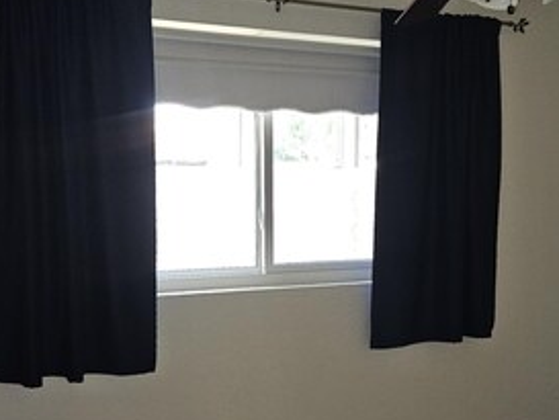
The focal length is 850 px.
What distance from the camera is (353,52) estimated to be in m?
3.29

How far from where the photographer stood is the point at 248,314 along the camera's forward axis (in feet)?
10.1

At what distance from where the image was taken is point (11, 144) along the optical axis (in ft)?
8.56

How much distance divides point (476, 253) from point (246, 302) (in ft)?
3.16

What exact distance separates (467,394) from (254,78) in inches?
62.0

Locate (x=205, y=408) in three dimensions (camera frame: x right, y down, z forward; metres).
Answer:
(-0.26, 0.71, 3.00)

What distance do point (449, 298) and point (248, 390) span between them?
87 cm

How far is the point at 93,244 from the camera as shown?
2.73 metres

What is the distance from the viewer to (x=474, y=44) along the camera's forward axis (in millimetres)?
3294

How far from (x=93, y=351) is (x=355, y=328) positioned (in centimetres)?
103

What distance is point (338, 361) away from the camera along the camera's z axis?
3.22m

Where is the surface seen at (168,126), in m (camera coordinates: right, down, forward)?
(-0.38, -0.29, 3.05)

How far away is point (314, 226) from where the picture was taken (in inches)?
130

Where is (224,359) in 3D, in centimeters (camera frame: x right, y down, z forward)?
(-20, 54, 303)

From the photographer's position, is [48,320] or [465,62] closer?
[48,320]

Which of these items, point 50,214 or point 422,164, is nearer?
point 50,214

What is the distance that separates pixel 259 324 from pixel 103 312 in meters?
0.60

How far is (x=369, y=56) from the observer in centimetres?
332

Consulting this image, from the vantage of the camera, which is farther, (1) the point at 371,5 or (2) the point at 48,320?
(1) the point at 371,5

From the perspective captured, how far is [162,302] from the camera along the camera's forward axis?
2922 mm

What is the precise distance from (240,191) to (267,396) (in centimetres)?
77
